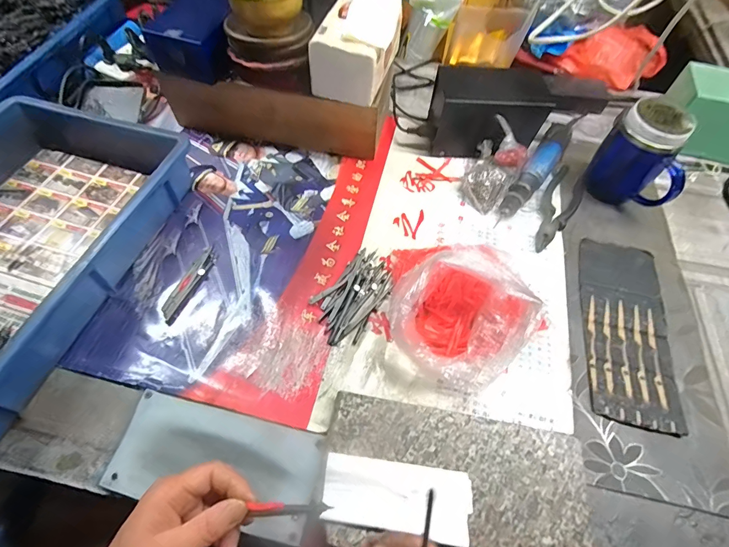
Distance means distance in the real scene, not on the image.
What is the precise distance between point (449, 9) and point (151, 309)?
688mm

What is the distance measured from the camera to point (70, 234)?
0.524 metres

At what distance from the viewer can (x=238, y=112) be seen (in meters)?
0.594

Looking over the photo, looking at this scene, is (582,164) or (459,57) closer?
(582,164)

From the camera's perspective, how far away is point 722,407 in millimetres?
429

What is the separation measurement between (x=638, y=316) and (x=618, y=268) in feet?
0.230

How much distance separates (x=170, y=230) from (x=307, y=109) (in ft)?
0.865

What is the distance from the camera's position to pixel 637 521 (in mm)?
366

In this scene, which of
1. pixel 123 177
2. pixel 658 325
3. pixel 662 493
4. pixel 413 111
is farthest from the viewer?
pixel 413 111

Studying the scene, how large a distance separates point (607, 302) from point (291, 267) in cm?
40.9

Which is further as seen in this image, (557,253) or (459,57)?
(459,57)

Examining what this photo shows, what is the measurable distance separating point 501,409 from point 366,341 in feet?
0.543

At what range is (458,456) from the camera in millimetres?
371

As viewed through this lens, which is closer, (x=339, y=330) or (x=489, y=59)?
(x=339, y=330)

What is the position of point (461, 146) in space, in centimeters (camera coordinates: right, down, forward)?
(15.2, -19.8, 60.5)

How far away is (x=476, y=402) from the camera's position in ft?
1.391

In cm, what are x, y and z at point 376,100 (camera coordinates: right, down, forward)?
(1.7, -24.3, 54.0)

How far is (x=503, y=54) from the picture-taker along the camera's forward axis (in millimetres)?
728

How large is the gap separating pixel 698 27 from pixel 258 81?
101.2cm

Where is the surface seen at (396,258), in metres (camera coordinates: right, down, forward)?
(0.042, -0.020, 0.517)

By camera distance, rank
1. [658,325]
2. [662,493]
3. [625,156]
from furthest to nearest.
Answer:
[625,156] → [658,325] → [662,493]

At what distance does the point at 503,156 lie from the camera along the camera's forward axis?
55.4 cm

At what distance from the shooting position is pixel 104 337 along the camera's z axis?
1.479 ft
